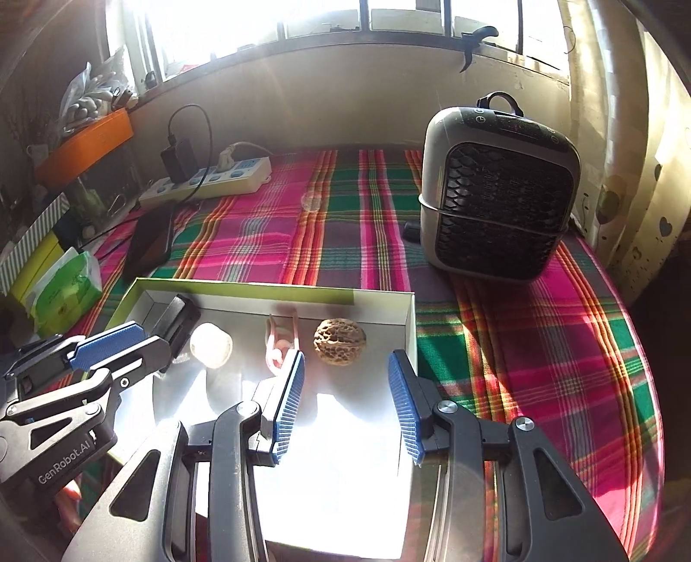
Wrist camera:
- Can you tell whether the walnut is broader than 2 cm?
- yes
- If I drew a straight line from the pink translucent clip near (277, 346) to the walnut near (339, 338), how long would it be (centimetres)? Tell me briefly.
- Roughly 4.2 cm.
